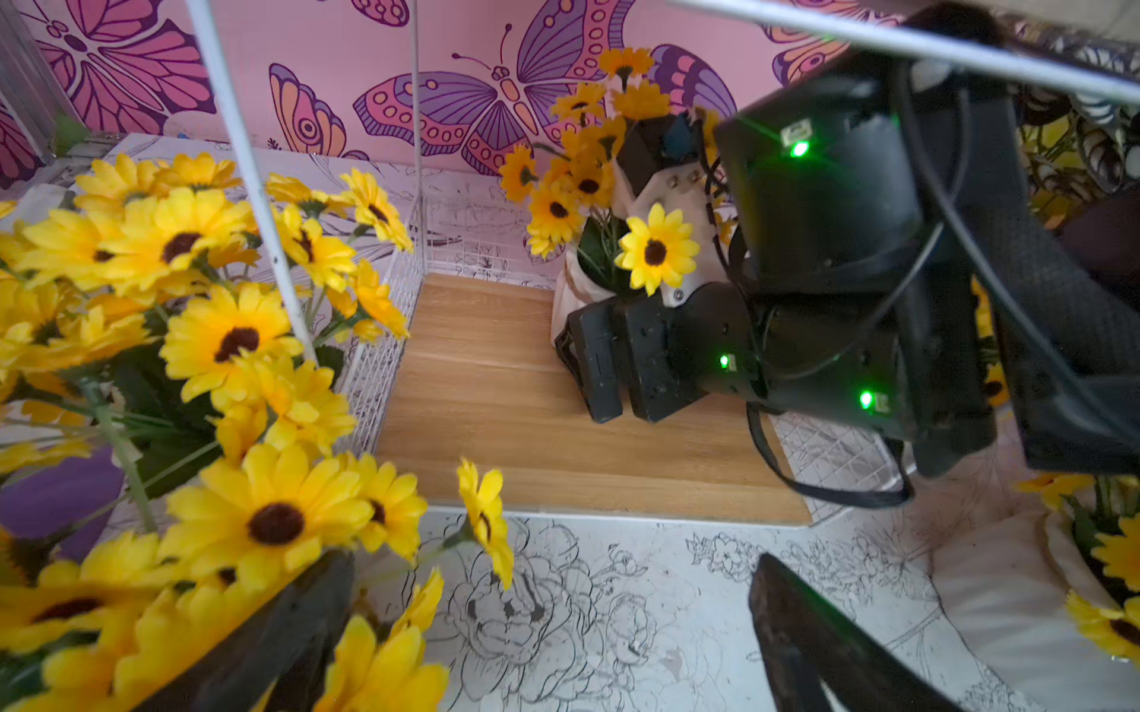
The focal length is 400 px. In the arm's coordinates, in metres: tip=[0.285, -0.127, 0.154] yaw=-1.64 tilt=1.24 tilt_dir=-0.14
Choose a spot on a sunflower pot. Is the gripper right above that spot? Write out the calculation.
Sunflower pot: pixel (1007, 572)
Where the gripper would land: (493, 669)
Offset right in the image: about 0.287 m
Offset up in the image: about 0.041 m
Image right, in the arm's axes = (cos(yaw), sin(yaw)) = (cos(-1.64), sin(-1.64)) = (-0.069, -0.998)
Image up, in the arm's axes = (-sin(yaw), cos(yaw)) = (0.998, -0.069)
Move = offset right * image right + offset up * image up = 0.287 * (-0.069, -0.998) + 0.041 * (0.998, -0.069) = (0.021, -0.289) m
Target = tip + move = (0.285, -0.127) + (0.021, -0.289) = (0.306, -0.416) m
Distance to move = sqrt(0.021^2 + (-0.289)^2) = 0.290 m
Lined up (within 0.02 m)? 0.290 >= 0.02, so no
